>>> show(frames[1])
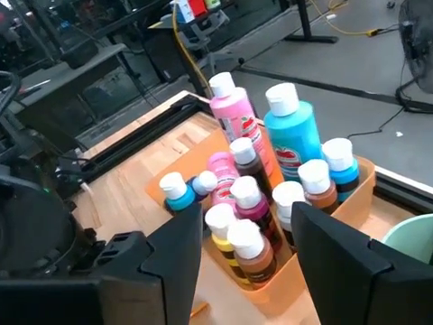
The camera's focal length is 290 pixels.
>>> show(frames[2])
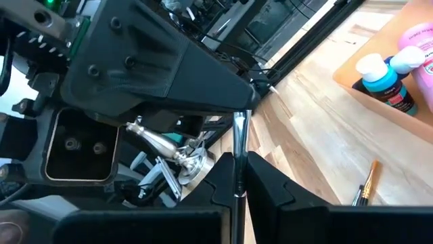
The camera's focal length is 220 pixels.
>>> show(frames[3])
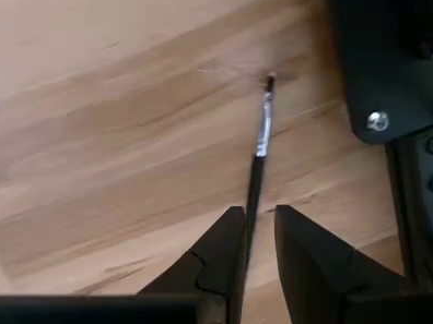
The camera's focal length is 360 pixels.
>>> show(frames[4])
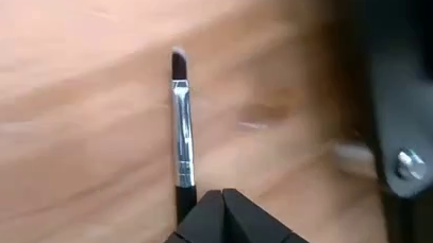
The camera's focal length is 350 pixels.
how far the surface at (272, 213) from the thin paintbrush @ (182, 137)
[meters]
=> ~0.04 metres
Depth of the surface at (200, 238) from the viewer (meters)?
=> 0.07 metres.
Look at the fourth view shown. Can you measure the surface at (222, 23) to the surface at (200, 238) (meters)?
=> Straight line: 0.06 metres.
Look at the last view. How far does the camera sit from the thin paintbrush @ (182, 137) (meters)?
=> That's 0.10 metres.
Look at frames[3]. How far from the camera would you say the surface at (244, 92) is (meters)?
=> It's roughly 0.17 metres from the lens.
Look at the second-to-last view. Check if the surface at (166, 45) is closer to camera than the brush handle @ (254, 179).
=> yes
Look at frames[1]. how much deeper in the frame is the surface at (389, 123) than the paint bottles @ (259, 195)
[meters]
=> I'd say 1.33 metres.
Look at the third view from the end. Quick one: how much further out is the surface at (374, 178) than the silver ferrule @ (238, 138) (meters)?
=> Approximately 0.18 metres.
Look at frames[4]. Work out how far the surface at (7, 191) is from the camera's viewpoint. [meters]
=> I'd say 0.08 metres.
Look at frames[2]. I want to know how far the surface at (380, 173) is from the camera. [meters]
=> 0.27 metres or so.
